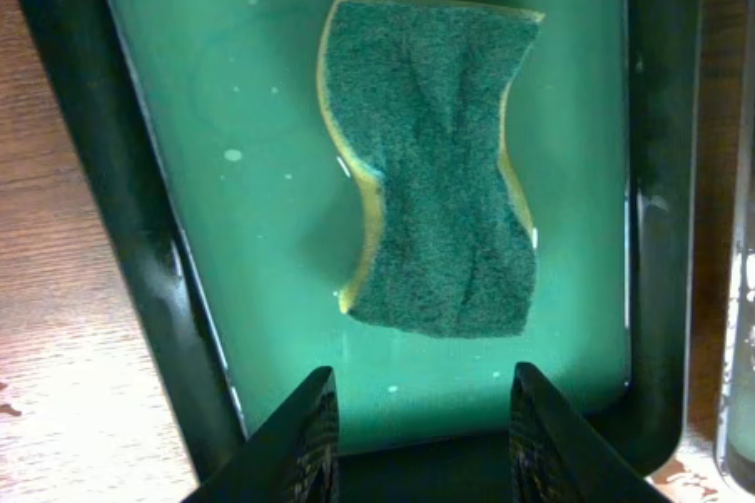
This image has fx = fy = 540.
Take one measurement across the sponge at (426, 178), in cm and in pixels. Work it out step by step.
Physical span ≈ 11.4 cm
Edges: (421, 332), (432, 0)
Span in pixels = √((432 - 421)² + (332 - 0)²) = 332 px
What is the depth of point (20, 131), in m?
0.20
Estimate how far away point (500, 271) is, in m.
0.20
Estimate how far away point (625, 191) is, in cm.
21.5
